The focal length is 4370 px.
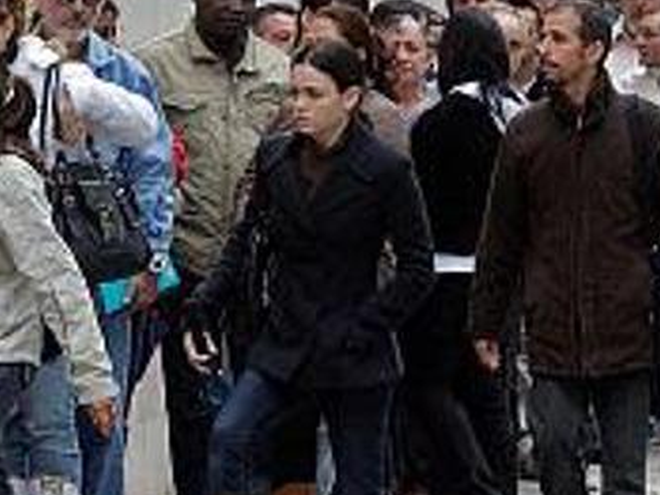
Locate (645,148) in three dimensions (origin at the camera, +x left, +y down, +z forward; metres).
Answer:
(-1.02, -0.32, 14.16)

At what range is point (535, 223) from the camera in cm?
1423

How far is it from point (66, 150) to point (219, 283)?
2.29 feet

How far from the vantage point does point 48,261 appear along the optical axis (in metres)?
12.1

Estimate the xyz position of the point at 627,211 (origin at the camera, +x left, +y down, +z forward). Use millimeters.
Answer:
(-957, -115, 14100)

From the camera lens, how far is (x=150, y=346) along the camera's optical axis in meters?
15.0

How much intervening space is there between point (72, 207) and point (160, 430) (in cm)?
438

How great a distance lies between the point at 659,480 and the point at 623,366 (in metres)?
3.96

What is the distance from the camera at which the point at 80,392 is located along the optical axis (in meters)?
12.0

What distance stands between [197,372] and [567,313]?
1.51 m

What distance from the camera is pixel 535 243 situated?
14238 mm

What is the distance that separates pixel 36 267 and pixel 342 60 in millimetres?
1381

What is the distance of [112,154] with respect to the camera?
13623mm

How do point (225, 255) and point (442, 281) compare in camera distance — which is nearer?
point (225, 255)

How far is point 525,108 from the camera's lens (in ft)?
48.0

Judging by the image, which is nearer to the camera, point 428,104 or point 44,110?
point 44,110

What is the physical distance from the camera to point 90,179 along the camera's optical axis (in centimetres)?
1335

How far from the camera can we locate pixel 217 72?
49.1ft

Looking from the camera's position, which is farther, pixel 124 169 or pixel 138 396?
pixel 138 396

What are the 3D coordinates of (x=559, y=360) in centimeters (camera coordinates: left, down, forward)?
(-74, 37, 1416)

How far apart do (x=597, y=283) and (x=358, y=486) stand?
1558 millimetres
